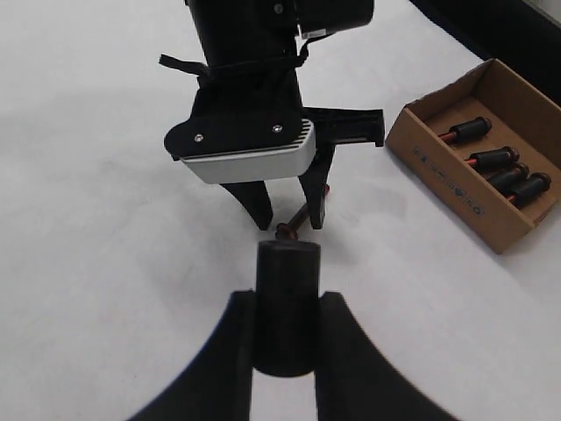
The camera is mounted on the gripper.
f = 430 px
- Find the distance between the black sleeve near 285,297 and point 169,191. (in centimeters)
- About 25.9 centimeters.
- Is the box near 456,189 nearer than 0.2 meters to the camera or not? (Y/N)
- N.
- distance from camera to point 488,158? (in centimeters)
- About 40.8 centimeters.
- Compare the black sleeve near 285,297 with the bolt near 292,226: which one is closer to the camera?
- The black sleeve.
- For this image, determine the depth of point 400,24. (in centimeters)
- About 52.2 centimeters.
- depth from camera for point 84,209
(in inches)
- About 13.2 inches.
